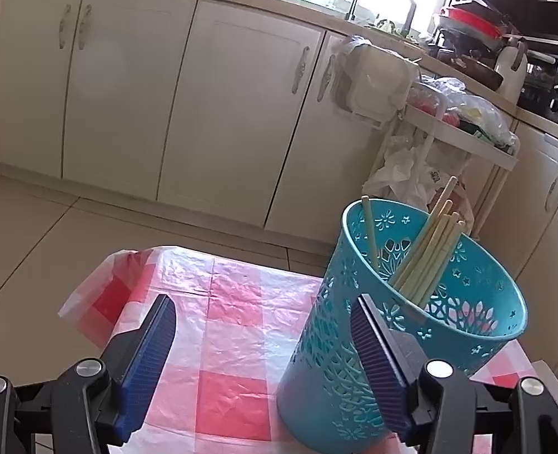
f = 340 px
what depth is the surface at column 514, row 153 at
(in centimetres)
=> 82.1 centimetres
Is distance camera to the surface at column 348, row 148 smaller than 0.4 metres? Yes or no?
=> no
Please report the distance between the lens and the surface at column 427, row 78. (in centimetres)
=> 77.7 centimetres
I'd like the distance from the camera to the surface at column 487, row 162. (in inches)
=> 38.7 inches
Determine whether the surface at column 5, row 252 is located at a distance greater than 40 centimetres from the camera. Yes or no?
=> yes
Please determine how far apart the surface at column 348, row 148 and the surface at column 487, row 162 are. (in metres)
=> 0.489 metres
